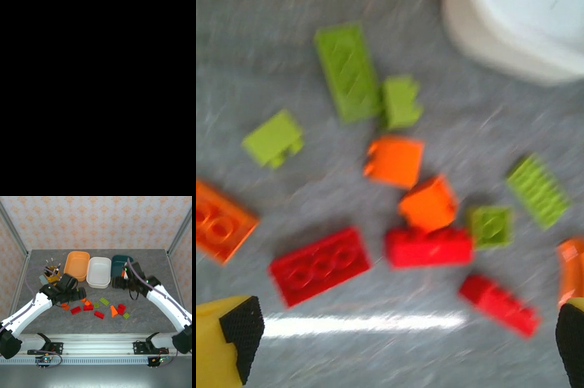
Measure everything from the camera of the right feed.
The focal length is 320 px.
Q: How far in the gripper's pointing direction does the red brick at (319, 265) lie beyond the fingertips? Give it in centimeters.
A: 10.8 cm.
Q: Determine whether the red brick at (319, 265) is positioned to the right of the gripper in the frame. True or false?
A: False.
